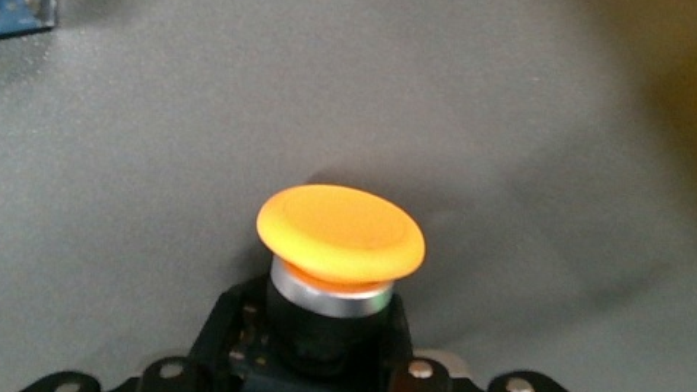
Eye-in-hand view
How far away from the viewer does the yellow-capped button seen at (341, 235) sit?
4.8in
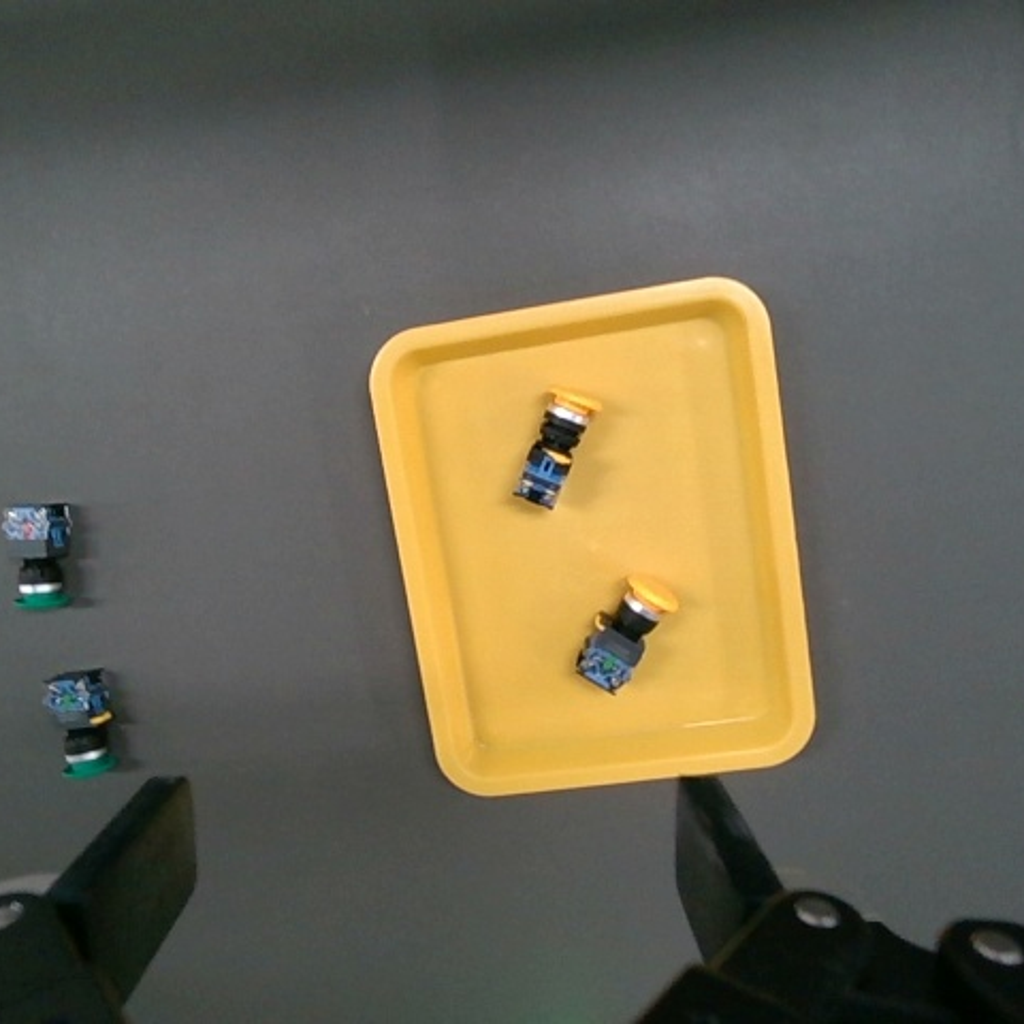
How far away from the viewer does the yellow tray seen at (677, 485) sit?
22.6in
